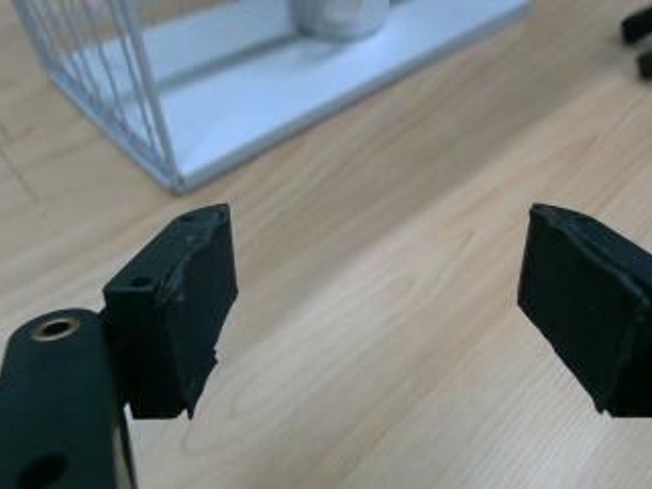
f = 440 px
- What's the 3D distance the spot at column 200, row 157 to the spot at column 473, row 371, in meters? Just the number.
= 0.181
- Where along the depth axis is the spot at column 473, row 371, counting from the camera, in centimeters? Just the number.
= 19.0
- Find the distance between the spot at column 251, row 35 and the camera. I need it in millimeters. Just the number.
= 335
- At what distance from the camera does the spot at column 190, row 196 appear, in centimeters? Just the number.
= 24.8
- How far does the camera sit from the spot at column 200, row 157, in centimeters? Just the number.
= 25.1
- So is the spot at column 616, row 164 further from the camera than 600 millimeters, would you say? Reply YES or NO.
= NO
